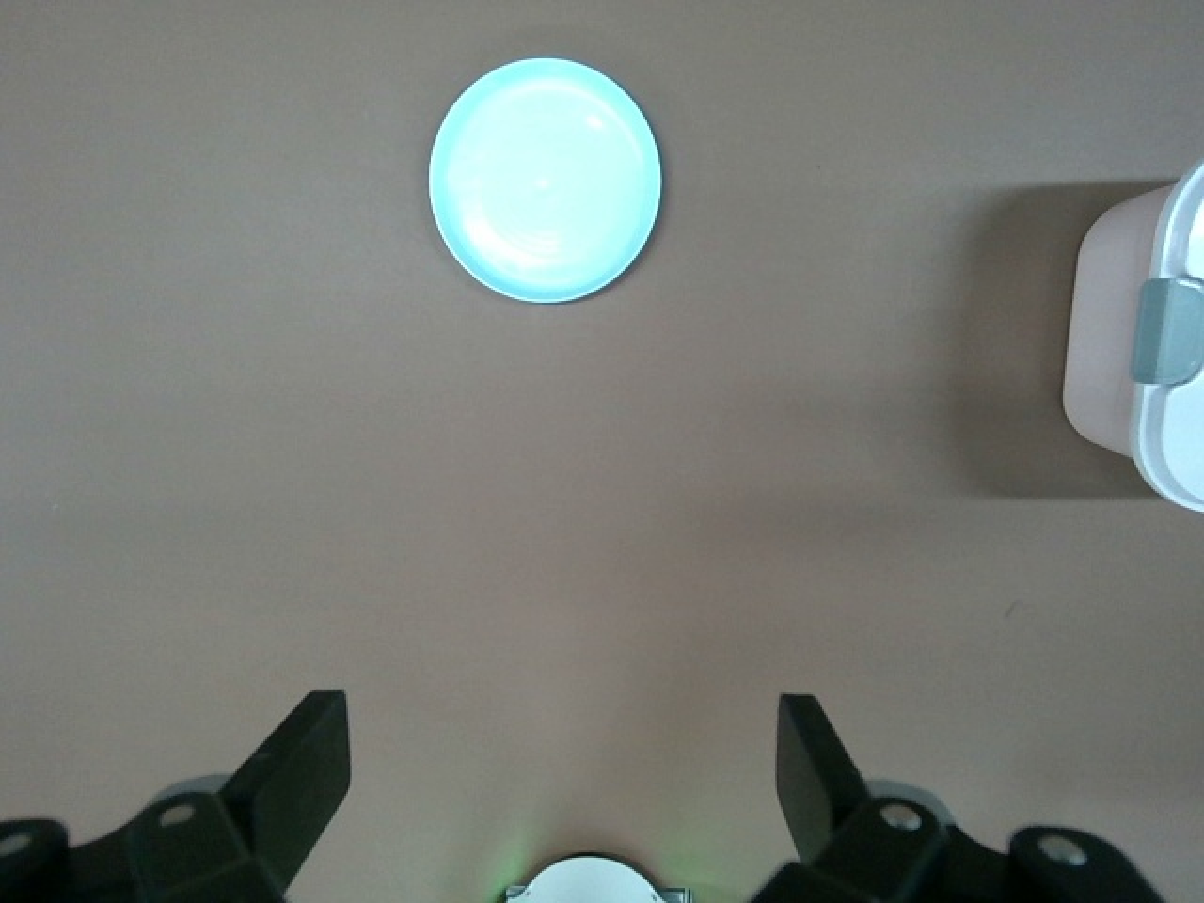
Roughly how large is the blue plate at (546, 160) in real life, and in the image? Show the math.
True size ≈ 18.5 cm
Edges: (545, 59), (545, 301)
Size in the image = 301 − 59 = 242 px
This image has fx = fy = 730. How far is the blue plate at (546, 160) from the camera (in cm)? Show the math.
Depth = focal length × true size / size in the image = 730 × 18.5 / 242 = 55.8 cm
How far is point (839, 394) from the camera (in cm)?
61.6
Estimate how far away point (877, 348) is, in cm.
60.7
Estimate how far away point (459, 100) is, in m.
0.568
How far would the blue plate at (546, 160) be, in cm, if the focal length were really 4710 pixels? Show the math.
Depth = focal length × true size / size in the image = 4710 × 18.5 / 242 = 360.1 cm
